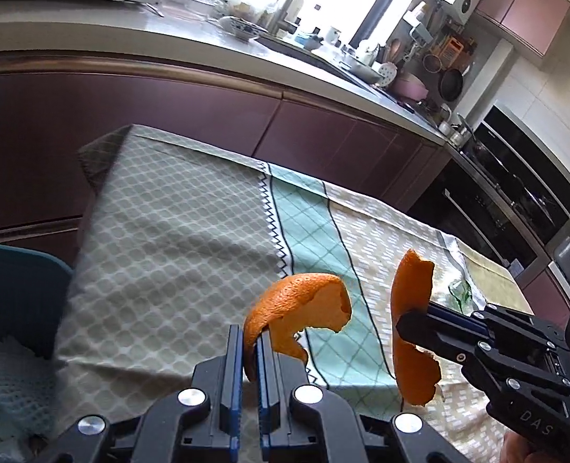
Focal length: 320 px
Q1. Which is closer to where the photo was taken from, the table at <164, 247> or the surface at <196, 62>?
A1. table at <164, 247>

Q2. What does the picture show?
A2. Black grippers are near two curved orange pieces that look like peel, over a patterned table covering in a kitchen with a long counter, a sink and an oven.

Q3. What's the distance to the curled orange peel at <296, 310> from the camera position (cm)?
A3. 12.8

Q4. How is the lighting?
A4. Daylight comes from the window at the top, leaving the cabinet fronts below the counter fairly dark.

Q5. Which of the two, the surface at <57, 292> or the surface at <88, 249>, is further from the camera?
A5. surface at <57, 292>

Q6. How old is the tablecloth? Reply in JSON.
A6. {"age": null, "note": "can't tell from the photo"}

